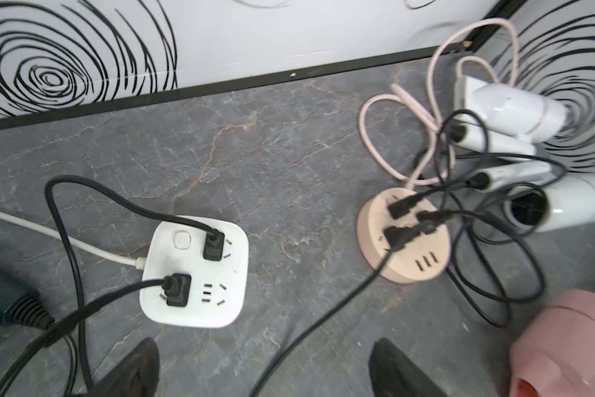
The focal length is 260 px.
Which side would I find the white square power strip at (212, 308) on relative to my fingers, left or right?

left

How far forward of the tool tip is the white square power strip at (212, 308), along the tool axis (m)? Digits only.

0.116

How far does the hand have to reach forward to get level with the black plug at (215, 238) (m)? Digits only.

0.152

